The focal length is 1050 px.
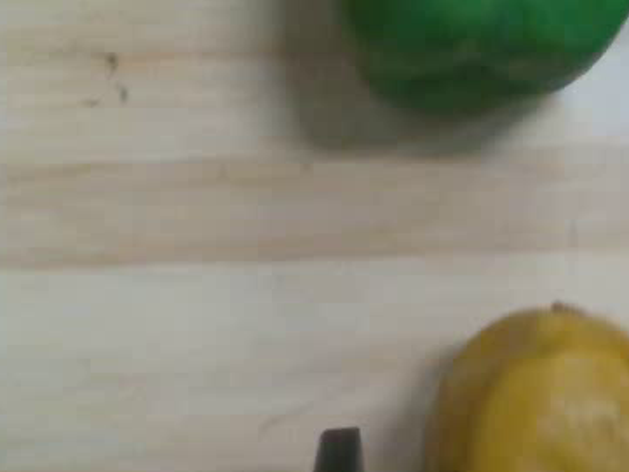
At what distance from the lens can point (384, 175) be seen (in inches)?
8.88

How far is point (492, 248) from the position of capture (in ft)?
0.72

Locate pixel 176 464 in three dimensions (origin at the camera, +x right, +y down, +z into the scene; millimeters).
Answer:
(-28, 46, 216)

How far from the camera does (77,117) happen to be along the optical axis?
0.767ft

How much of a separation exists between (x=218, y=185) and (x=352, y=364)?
4.8 centimetres

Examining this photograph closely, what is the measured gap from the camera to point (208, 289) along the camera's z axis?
22.3cm

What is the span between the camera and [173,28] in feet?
0.78

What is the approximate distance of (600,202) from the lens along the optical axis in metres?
0.22

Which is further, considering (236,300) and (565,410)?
(236,300)

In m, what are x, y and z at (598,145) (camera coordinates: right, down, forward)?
(0.061, -0.020, 0.224)

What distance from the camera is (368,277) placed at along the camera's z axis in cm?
22.1

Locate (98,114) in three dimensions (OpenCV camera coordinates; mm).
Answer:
(-46, -26, 234)

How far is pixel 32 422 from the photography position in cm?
22.0

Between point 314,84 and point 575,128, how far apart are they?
5.7 cm

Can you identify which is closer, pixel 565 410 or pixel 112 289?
pixel 565 410

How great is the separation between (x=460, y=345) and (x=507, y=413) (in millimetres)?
49

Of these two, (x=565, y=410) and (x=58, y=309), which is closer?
(x=565, y=410)

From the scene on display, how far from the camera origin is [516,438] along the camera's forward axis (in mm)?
164

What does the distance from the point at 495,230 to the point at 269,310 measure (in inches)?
2.00

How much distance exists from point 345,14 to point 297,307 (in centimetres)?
6.1

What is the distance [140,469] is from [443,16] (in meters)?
0.11
